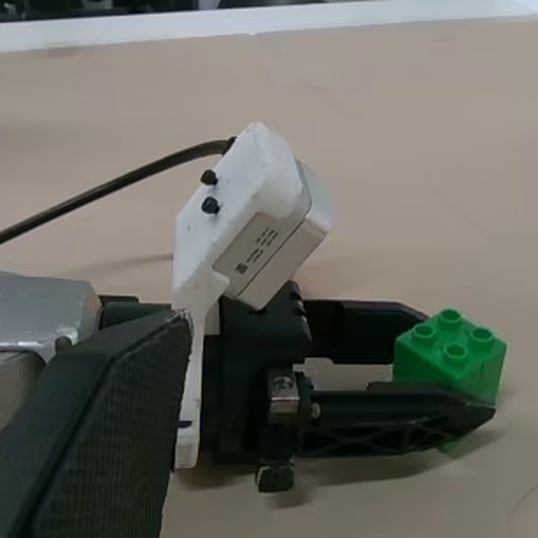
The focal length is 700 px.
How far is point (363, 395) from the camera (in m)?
0.231
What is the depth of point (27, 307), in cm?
20.4
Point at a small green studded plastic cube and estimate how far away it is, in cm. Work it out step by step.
Location: (445, 349)
Edges: (399, 339), (501, 363)
Apparent size = sqrt((501 - 399)^2 + (363 - 339)^2) = 105 px
Physical size ≈ 3.9 cm
Depth = focal length * physical size / apparent size = 700 * 3.9 / 105 = 26.0 cm
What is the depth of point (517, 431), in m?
0.273
